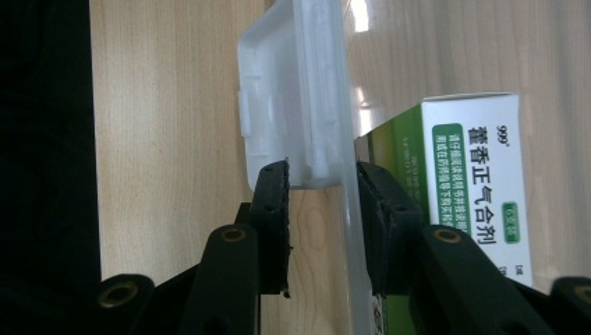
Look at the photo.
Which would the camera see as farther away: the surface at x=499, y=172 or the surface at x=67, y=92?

The surface at x=67, y=92

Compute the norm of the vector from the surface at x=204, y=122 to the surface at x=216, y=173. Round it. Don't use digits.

Three centimetres

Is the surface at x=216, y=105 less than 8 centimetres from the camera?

No

